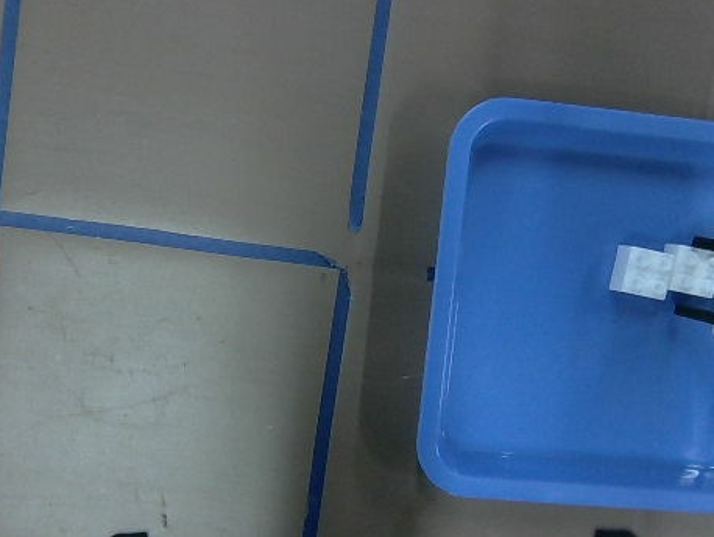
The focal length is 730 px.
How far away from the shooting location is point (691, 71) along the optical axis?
498 mm

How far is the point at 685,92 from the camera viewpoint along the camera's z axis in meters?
0.500

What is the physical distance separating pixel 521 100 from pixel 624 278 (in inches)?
5.44

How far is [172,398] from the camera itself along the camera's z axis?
47.8 centimetres

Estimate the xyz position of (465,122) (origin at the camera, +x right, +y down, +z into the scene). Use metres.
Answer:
(0.067, -0.090, 0.454)

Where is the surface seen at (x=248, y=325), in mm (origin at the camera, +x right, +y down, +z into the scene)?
(-72, 38, 480)

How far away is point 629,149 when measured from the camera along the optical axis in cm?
48.6

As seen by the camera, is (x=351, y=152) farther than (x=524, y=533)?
No

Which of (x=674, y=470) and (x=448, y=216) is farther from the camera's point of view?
(x=674, y=470)

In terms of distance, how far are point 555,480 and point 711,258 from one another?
0.176 metres

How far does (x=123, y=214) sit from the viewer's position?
1.530 ft

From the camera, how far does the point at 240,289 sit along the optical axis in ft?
1.567

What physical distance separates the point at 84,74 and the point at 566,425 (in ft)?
1.287

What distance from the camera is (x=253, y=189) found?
47.4cm

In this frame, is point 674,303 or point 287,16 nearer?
point 287,16

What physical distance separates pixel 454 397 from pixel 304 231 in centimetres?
15.0

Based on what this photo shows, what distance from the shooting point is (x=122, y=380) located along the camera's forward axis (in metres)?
0.473

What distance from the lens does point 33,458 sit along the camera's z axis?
47.1 centimetres

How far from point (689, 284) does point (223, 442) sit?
1.066 ft

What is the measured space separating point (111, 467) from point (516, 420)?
0.274 m

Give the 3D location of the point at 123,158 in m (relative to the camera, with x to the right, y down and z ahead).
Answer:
(-0.149, -0.070, 0.462)
